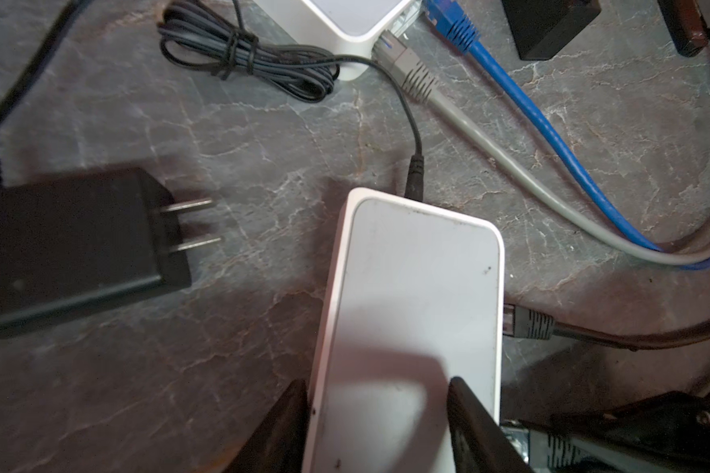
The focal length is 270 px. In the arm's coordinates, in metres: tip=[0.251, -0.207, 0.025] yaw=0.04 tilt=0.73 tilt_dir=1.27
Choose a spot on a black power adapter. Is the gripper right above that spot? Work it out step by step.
Black power adapter: at (89, 243)
Spot straight below the gripper: (375, 396)
Offset right in the picture ≈ -0.082 m
Offset up in the picture ≈ 0.044 m
Picture right, in the arm's axes = (cos(yaw), sin(yaw)) = (cos(0.04), sin(0.04)) = (0.999, 0.040)
Picture up, in the arm's axes = (-sin(yaw), cos(yaw)) = (-0.040, 0.999)
Move = offset right × picture right + offset up × picture up = -0.082 × (0.999, 0.040) + 0.044 × (-0.040, 0.999) = (-0.084, 0.041) m
Goal = tip + move = (0.251, -0.207) + (-0.084, 0.041) = (0.167, -0.166) m
Distance to move = √((-0.084)² + 0.041²) = 0.093 m
Lined up (within 0.02 m)? 0.093 ≥ 0.02, so no
